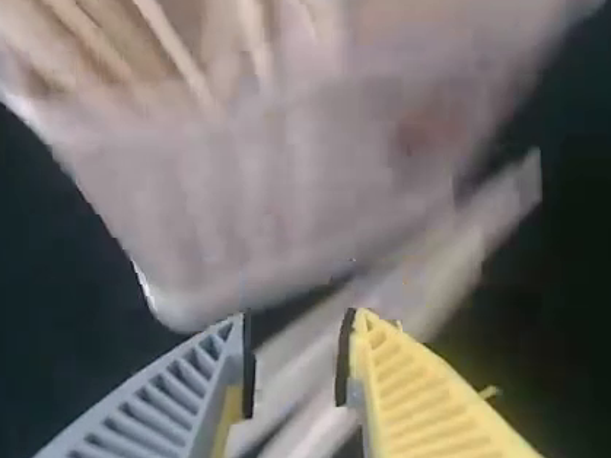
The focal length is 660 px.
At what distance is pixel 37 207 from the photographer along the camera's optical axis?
0.29m

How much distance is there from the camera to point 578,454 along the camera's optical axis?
9.90 inches

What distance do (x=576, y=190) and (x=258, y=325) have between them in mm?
151

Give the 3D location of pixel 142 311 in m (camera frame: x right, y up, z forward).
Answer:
(-0.067, -0.034, 0.275)

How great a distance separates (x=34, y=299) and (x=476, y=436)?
23.0 centimetres

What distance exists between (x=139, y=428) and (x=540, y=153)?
9.85 inches

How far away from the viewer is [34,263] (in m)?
0.28

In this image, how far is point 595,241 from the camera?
0.927 feet

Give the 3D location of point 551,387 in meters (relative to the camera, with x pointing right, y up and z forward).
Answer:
(0.096, -0.062, 0.261)

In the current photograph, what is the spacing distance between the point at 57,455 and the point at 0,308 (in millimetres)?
212

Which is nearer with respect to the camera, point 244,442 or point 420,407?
point 420,407

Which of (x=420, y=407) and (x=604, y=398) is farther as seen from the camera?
(x=604, y=398)

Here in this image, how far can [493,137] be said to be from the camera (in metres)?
0.30

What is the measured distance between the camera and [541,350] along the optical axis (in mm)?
266

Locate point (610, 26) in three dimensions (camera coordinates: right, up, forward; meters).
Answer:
(0.151, 0.100, 0.324)

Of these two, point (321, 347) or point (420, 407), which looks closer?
point (420, 407)

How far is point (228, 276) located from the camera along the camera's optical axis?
0.890 feet

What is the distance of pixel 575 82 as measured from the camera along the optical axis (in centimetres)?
31.1

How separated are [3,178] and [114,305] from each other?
8.1cm

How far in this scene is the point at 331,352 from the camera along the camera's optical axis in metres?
0.27

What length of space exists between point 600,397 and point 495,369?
41 millimetres
